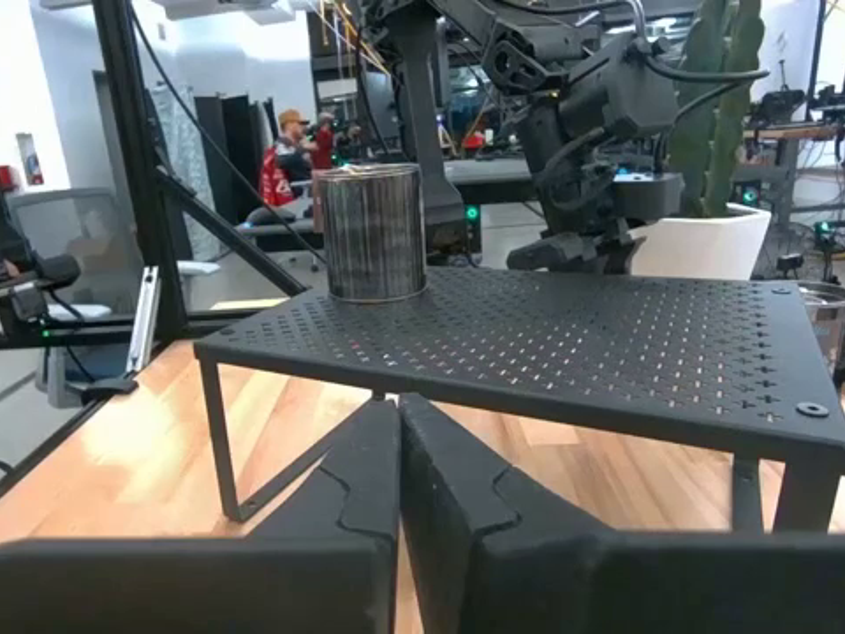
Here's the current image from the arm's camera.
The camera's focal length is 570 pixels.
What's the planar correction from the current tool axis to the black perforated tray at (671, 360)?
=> right by 14.3 cm; down by 5.6 cm
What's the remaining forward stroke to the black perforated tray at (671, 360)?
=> around 14.9 cm
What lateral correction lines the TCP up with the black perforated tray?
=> right by 14.3 cm
